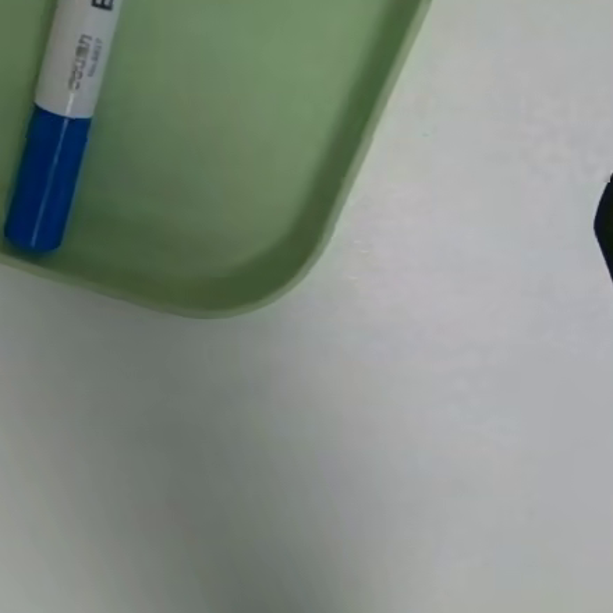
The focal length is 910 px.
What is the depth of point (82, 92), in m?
0.228
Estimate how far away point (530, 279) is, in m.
0.261
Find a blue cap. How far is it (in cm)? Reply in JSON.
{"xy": [49, 166], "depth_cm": 23.5}
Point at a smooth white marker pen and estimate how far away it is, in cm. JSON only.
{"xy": [68, 107], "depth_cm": 22.8}
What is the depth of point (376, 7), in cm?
23.3
